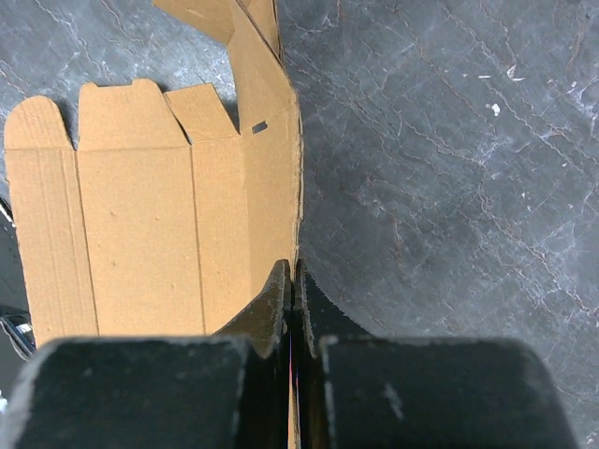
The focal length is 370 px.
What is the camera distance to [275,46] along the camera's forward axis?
6.14 inches

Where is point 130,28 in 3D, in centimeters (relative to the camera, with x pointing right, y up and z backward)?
(-11.7, 13.7, -25.3)

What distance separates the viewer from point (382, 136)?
0.257m

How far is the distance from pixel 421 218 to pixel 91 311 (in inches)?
10.27

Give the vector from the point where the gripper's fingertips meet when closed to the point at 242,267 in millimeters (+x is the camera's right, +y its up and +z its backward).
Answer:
(-39, -14, -123)

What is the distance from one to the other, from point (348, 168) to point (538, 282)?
0.549ft

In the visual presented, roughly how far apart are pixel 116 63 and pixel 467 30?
0.242 m

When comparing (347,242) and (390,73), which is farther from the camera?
(347,242)

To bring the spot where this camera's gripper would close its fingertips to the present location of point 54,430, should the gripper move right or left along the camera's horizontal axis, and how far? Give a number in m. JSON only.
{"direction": "left", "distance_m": 0.017}

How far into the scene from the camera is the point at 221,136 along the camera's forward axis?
0.258 metres

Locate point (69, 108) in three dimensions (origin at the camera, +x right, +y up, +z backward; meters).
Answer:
(-0.169, 0.086, -0.267)

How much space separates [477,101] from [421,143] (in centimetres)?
4.6

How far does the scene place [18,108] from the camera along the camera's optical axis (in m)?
0.265

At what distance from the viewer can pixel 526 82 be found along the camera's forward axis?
0.244m

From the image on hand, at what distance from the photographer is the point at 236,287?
10.85 inches

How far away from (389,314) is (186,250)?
0.537 feet

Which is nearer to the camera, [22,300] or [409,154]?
[409,154]

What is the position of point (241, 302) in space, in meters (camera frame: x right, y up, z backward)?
(-0.043, -0.059, -0.277)

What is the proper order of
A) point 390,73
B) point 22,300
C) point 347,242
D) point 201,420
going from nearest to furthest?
point 201,420
point 390,73
point 347,242
point 22,300

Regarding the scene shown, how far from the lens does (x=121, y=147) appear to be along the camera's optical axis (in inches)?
10.30

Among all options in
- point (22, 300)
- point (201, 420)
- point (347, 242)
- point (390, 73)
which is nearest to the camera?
point (201, 420)

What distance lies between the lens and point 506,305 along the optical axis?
0.278 metres

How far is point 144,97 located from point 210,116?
0.049 metres

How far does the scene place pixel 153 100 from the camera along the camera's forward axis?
0.257 meters

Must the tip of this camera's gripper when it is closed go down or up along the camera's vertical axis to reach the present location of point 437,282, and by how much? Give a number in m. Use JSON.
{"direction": "down", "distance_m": 0.025}

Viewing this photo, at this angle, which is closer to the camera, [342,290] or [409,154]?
[409,154]

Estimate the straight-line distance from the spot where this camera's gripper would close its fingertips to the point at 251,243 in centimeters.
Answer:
12.1
